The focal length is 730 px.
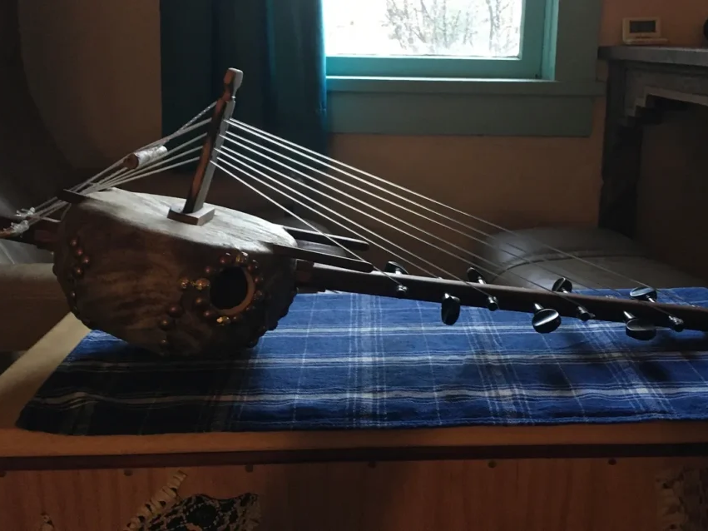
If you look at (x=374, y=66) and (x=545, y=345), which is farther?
(x=374, y=66)

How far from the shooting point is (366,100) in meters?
1.77

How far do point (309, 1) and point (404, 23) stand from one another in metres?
0.33

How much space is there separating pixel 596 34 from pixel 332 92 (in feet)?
2.15

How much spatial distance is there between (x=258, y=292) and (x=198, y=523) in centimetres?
23

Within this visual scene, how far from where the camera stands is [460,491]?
726mm

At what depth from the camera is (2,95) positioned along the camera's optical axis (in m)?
1.55

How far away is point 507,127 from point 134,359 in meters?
1.22

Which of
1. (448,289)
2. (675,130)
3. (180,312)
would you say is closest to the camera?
(180,312)

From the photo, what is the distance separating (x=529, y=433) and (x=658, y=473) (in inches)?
5.7

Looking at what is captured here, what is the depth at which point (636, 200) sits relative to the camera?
1.87m

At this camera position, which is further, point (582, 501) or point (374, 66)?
point (374, 66)

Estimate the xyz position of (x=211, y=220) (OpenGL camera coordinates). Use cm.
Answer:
(-16, 5, -81)

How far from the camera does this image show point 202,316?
0.72 metres

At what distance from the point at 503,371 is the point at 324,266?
0.23 m

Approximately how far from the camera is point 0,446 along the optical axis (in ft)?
2.32

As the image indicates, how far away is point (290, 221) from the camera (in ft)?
5.34

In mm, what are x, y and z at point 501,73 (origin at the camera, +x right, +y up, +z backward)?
(377, 491, -1852)

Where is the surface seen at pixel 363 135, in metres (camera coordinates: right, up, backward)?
(0.02, 0.32, -1.80)

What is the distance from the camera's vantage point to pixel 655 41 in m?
1.73

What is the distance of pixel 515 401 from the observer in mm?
741

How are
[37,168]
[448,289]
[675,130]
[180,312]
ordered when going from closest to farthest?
[180,312]
[448,289]
[37,168]
[675,130]

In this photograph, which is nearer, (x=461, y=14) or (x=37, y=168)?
(x=37, y=168)
